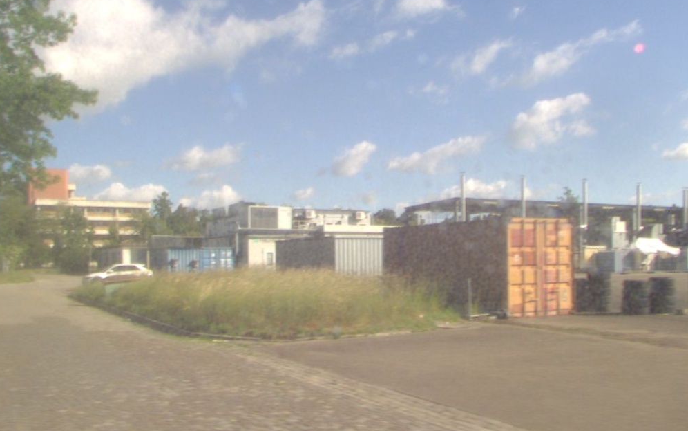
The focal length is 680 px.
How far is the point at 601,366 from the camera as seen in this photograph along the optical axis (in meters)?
10.0

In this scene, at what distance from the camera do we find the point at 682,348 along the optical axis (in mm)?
12334

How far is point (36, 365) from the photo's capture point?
9992 millimetres

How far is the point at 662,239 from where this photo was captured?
249 ft

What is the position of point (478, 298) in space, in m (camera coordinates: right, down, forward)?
(3.66, 2.18, 18.58)

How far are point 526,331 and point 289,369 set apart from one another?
677 centimetres

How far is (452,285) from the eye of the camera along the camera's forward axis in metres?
19.9

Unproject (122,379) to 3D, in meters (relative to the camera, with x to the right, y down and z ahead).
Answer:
(-3.03, 2.15, 9.02)

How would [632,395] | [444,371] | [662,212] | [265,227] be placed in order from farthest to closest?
[662,212] → [265,227] → [444,371] → [632,395]

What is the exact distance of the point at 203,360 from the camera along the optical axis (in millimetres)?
11199

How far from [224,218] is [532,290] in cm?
4116

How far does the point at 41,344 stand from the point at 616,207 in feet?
225

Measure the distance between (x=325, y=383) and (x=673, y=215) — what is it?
78.8 metres

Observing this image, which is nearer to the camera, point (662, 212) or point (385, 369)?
point (385, 369)

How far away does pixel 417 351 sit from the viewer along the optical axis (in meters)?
11.9

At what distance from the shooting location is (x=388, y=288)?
720 inches

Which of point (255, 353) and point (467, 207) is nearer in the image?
point (255, 353)

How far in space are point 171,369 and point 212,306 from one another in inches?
251

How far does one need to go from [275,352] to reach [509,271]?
26.3ft

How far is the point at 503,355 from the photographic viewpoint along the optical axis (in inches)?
442

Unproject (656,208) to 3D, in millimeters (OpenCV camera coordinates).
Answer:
(33690, -629, 75118)

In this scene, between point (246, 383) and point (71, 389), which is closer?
point (71, 389)

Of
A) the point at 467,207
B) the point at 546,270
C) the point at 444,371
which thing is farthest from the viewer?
the point at 467,207
